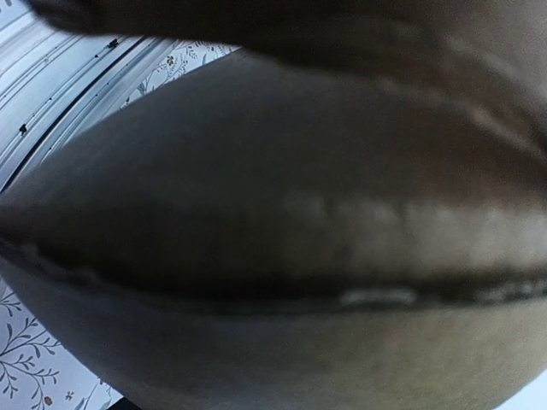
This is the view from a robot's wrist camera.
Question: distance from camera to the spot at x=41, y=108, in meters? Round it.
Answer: 0.17 meters

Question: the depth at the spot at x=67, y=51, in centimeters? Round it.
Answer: 18 centimeters

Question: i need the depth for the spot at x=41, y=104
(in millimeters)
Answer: 166 millimeters

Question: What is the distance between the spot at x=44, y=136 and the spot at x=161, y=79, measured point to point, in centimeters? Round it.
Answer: 17 centimeters

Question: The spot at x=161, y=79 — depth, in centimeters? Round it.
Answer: 31 centimeters

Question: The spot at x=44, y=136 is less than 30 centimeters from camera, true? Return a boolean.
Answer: True

